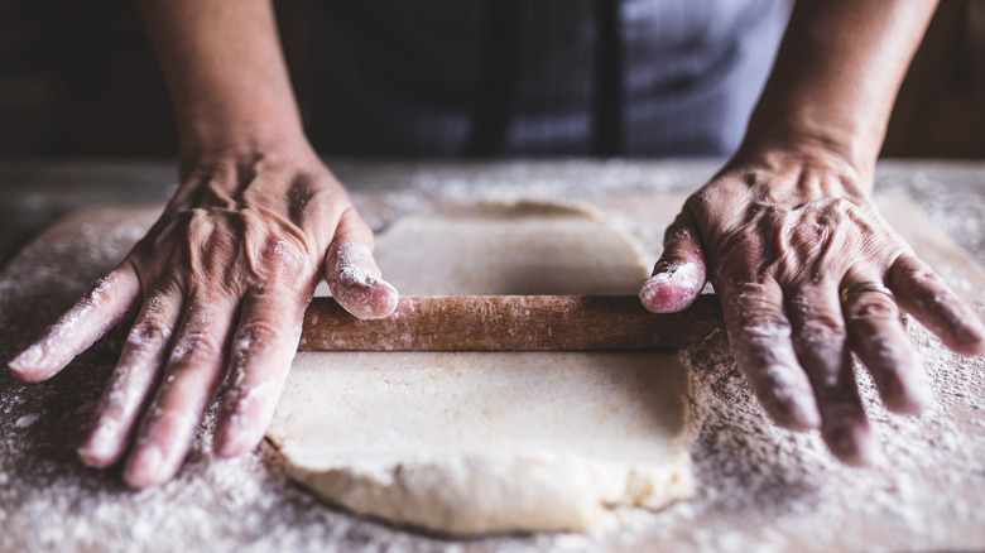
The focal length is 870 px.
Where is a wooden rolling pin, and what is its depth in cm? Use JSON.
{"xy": [515, 325], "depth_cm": 46.1}
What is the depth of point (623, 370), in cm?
45.1
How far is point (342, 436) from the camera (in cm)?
41.8
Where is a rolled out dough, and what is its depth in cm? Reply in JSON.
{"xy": [491, 400], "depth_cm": 43.3}
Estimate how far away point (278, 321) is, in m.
0.429
